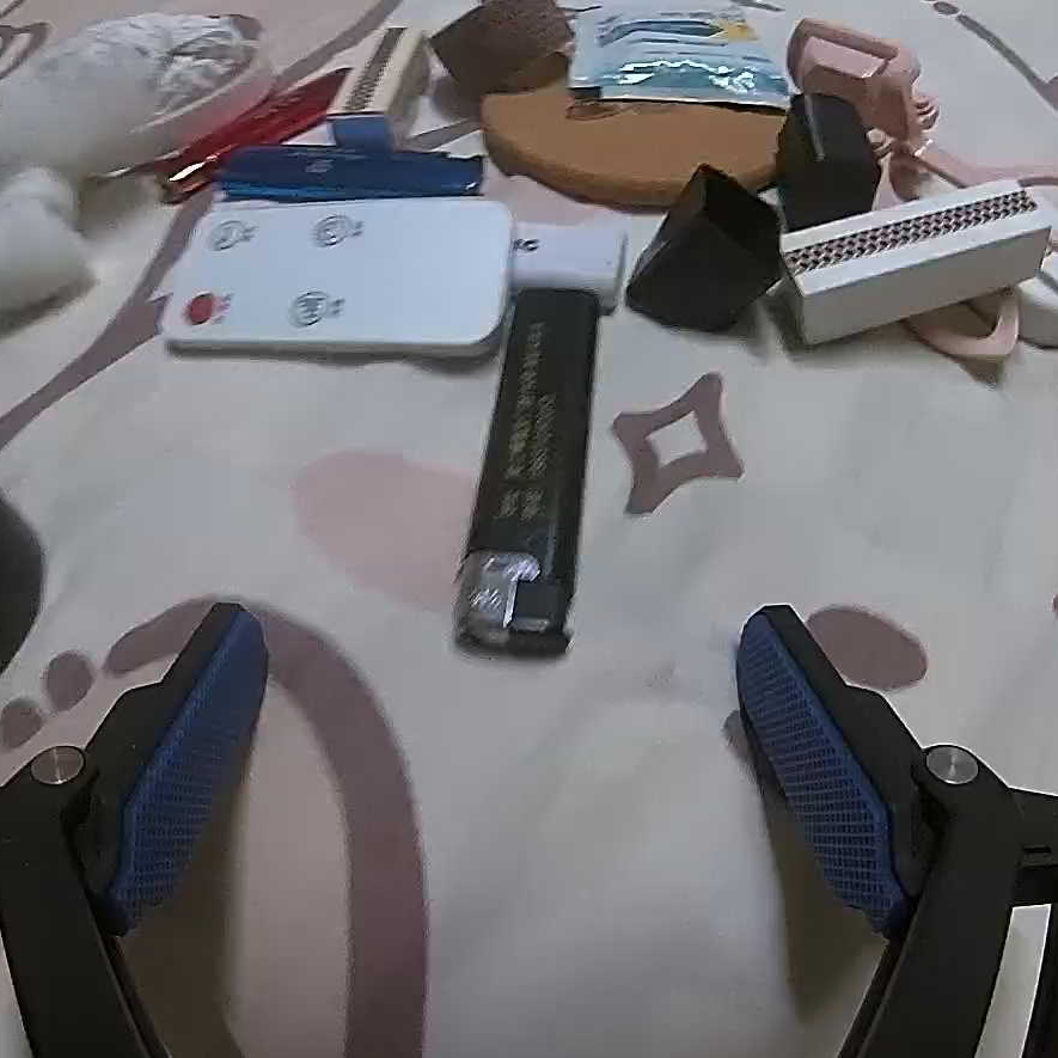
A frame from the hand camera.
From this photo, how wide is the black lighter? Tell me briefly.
About 1.8cm.
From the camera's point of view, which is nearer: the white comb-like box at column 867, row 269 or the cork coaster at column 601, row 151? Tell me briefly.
Should be the white comb-like box.
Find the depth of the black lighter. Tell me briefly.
I'd say 12.4cm.
